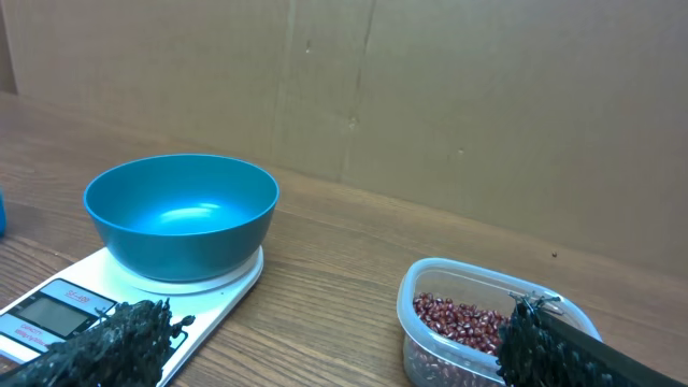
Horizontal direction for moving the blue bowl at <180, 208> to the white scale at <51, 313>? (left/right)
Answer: left
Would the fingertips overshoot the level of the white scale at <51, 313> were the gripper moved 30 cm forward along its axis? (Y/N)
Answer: Y
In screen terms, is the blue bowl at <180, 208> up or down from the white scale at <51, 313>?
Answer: up
